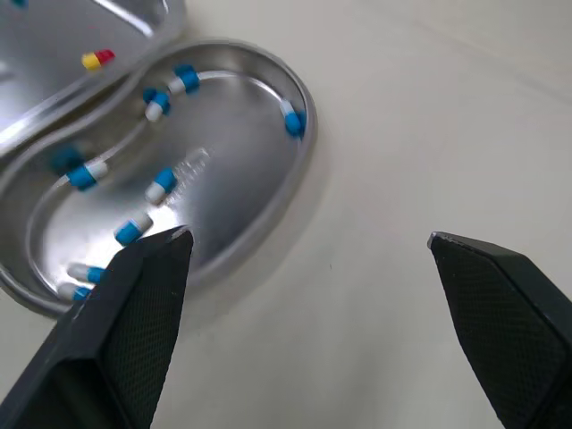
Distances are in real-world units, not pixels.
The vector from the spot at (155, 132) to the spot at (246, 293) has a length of 11.1 centimeters.
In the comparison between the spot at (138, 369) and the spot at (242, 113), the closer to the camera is the spot at (138, 369).
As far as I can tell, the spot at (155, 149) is 20.3 centimeters from the camera.
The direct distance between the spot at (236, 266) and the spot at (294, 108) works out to 10.2 centimeters.
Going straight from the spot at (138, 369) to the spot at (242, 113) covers 18.2 centimeters.
